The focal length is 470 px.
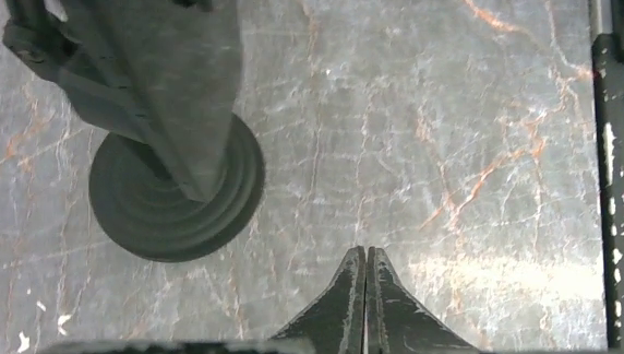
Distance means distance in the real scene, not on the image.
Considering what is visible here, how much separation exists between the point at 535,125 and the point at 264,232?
20.0 centimetres

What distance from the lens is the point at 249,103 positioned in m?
0.349

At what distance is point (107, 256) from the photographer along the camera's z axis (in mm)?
317

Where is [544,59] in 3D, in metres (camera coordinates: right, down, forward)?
(0.173, -0.087, 0.334)

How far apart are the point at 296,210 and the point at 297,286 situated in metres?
0.050

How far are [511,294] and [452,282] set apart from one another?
37 mm

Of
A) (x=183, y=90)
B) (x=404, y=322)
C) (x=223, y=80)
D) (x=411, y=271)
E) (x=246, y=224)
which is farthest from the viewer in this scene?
(x=246, y=224)

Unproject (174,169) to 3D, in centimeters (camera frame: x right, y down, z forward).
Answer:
(-4.5, -0.2, 16.4)

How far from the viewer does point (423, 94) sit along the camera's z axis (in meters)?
0.335

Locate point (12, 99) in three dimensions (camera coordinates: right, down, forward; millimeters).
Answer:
(-214, -55, 372)

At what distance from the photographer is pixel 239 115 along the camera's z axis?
0.346m

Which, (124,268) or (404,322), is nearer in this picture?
(404,322)

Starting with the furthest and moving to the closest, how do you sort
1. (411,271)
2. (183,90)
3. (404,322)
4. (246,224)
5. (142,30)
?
(246,224) → (411,271) → (183,90) → (142,30) → (404,322)

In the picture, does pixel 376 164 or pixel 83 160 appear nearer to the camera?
pixel 376 164

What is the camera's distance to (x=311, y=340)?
0.078 metres

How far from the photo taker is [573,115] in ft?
1.034

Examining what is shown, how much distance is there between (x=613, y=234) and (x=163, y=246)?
0.285 m

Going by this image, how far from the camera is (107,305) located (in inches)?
12.00

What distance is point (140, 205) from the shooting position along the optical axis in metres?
0.310

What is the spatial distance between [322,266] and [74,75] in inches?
7.60

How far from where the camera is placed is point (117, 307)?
11.96 inches

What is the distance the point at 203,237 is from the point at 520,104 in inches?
9.20

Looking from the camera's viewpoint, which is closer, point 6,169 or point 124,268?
point 124,268
